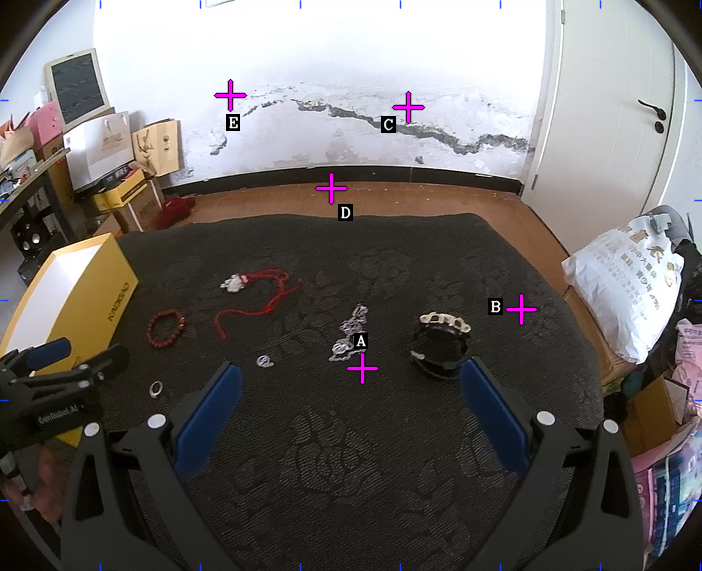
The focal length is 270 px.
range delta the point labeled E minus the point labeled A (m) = 0.83
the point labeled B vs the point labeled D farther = point labeled D
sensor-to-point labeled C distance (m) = 1.23
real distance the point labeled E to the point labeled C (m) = 1.01
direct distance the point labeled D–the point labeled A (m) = 1.39
